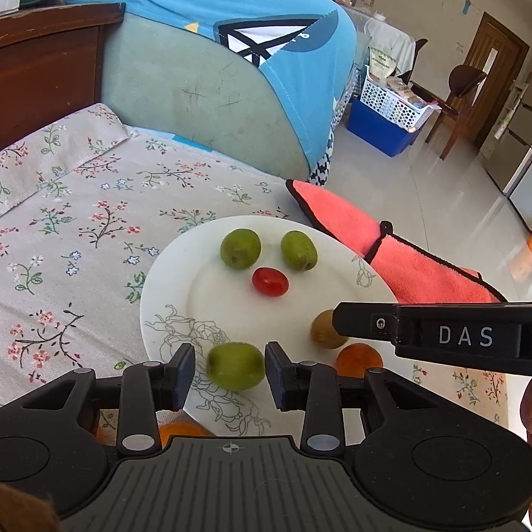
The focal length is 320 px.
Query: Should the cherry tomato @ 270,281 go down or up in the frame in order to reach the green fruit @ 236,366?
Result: down
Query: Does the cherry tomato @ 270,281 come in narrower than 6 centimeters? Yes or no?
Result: yes
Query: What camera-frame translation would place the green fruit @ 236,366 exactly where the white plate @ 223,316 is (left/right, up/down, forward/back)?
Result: 0.8 centimeters to the left, 1.7 centimeters up and 6.2 centimeters forward
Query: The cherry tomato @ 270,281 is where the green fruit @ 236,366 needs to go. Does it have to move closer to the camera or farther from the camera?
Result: farther
